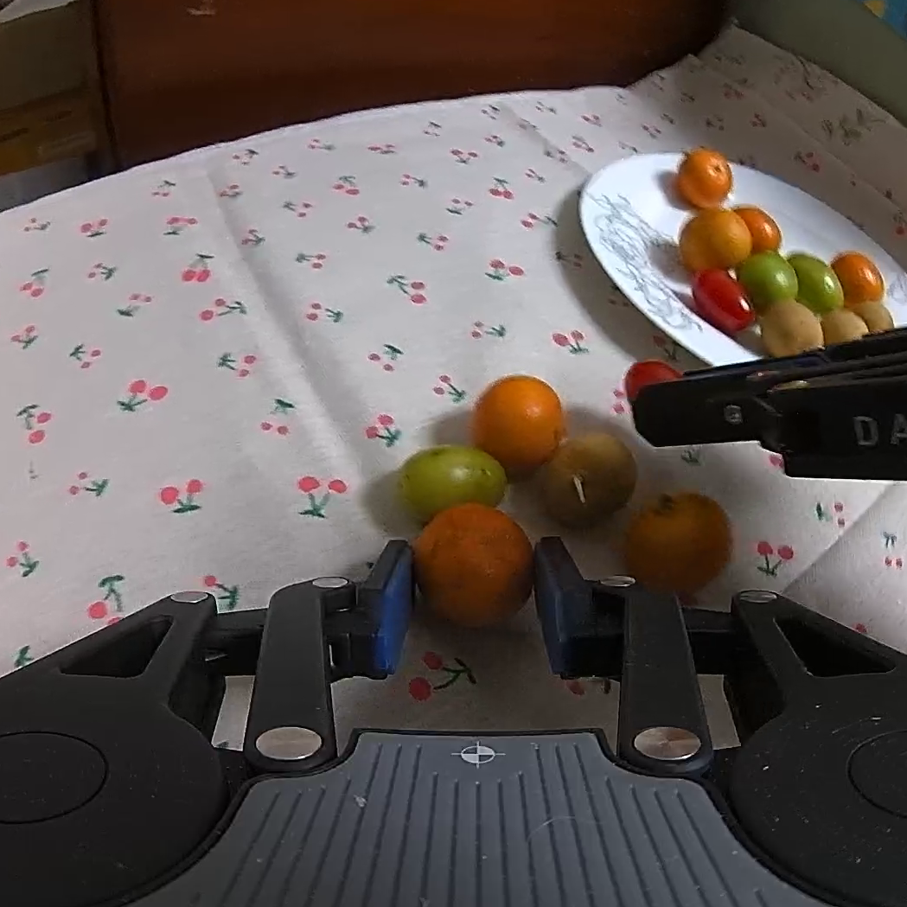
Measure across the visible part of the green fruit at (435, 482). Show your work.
Actual size ≈ 3.0 cm
Opposite edges: (399, 491), (502, 468)
Size in the image = √((502 − 399)² + (491 − 468)²) = 106 px
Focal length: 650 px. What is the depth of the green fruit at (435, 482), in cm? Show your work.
Depth = focal length × actual size ÷ size in the image = 650 × 3.0 ÷ 106 = 18.4 cm
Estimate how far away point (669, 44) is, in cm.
43.6
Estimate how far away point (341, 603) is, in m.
0.105
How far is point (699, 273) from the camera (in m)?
0.279
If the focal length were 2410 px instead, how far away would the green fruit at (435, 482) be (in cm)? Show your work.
Depth = focal length × actual size ÷ size in the image = 2410 × 3.0 ÷ 106 = 68.2 cm
